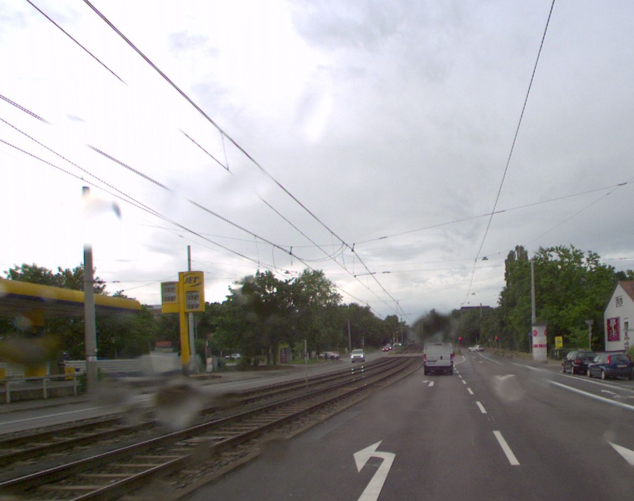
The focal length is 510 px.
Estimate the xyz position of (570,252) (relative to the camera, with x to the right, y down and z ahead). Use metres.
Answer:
(33.64, -0.24, 63.28)

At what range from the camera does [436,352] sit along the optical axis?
3243 cm

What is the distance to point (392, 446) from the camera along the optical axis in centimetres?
794

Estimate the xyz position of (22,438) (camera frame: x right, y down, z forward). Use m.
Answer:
(-5.88, 3.87, 11.16)

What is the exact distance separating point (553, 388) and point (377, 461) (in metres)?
15.4

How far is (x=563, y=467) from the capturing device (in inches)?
224

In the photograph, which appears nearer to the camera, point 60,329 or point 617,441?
point 617,441

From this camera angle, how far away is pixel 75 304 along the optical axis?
107ft

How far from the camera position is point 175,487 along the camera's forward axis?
5.83 metres

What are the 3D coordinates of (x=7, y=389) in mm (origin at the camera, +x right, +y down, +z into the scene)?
(-14984, 7056, 27725)

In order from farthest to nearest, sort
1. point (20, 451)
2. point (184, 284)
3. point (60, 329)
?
1. point (60, 329)
2. point (184, 284)
3. point (20, 451)

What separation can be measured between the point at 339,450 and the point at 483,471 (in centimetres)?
262

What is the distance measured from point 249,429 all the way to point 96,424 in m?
4.27

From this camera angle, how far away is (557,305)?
195 feet

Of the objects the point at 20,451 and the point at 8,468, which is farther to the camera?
the point at 20,451

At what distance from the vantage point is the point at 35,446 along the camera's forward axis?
10.7 metres

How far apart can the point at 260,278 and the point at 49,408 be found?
141ft

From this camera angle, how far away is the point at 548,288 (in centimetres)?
6227

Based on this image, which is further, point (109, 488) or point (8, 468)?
point (8, 468)

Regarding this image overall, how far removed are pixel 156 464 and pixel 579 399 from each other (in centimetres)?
1301

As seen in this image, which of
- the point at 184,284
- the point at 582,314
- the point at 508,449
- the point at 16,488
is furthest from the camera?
the point at 582,314

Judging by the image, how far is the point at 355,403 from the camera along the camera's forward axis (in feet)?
49.7

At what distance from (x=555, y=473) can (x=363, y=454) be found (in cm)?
291
